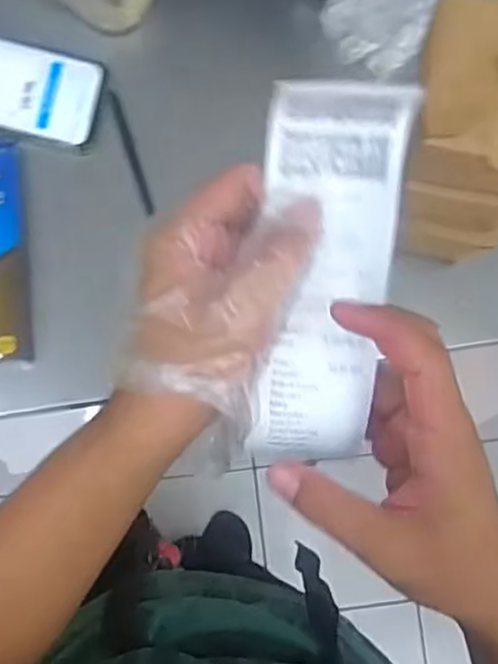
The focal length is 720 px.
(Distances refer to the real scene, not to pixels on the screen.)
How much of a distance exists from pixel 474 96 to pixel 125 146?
0.30 metres

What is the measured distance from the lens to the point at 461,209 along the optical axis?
54.6 cm

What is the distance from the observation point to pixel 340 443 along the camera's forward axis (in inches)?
13.39

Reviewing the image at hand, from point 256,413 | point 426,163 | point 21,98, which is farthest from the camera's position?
point 21,98

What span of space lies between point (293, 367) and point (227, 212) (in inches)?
2.92

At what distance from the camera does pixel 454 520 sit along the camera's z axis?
11.57 inches

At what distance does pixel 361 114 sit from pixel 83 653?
326 mm

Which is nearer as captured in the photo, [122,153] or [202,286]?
[202,286]

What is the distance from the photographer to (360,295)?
32.4 centimetres

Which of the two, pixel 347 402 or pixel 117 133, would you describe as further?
pixel 117 133

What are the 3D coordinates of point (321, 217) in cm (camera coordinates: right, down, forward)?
(3.1, -4.8, 31.9)

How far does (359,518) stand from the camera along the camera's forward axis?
30.1 centimetres

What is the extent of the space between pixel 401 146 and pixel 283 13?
0.53 m

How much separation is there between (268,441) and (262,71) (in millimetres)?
587

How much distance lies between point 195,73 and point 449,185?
0.39m

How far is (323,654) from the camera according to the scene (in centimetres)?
43.1

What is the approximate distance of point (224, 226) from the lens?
313 mm

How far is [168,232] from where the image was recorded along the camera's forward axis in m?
0.31

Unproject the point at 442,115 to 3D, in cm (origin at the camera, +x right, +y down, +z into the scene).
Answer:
(11.6, -12.9, 45.8)

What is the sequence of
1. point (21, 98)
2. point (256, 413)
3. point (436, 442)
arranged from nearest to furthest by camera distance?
point (436, 442), point (256, 413), point (21, 98)

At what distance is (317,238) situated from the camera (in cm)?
31.7

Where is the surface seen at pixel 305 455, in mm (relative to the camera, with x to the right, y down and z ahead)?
(27, 59, 342)
